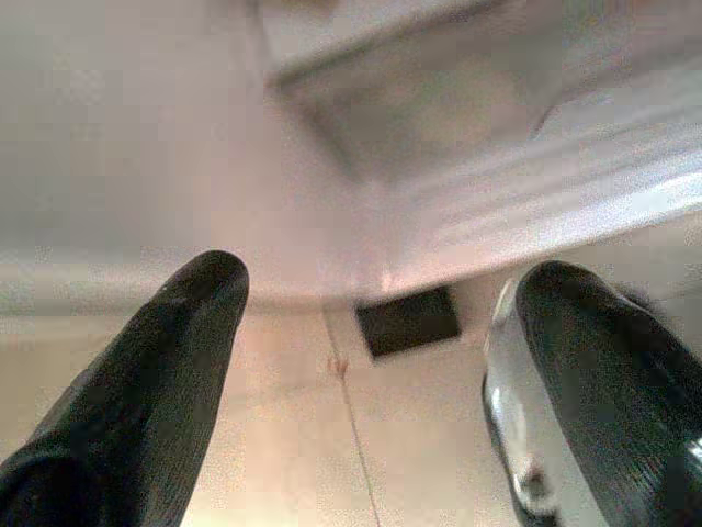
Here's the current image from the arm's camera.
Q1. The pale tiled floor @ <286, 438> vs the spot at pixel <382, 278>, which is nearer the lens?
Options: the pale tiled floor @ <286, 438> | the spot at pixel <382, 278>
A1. the spot at pixel <382, 278>

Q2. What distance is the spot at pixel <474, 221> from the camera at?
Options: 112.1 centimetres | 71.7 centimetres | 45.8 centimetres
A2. 45.8 centimetres

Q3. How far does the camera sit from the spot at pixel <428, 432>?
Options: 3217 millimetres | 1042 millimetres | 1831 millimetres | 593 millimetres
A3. 593 millimetres

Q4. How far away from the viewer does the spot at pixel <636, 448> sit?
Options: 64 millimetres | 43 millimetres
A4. 64 millimetres

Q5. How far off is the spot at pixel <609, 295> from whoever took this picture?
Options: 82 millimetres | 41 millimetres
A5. 82 millimetres

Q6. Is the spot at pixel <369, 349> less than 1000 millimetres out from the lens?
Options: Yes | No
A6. Yes

